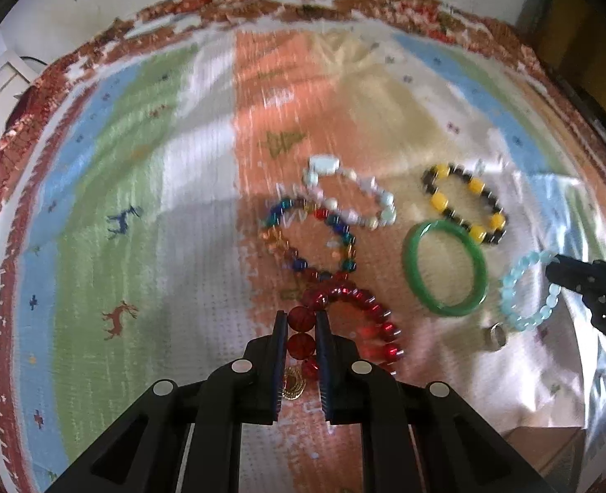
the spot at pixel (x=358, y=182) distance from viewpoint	19.1 cm
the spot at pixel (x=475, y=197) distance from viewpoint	18.9 cm
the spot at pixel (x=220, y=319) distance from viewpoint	14.4 cm
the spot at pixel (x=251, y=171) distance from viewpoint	19.5 cm
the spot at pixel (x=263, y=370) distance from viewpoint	7.7 cm
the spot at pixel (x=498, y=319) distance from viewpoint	14.6 cm
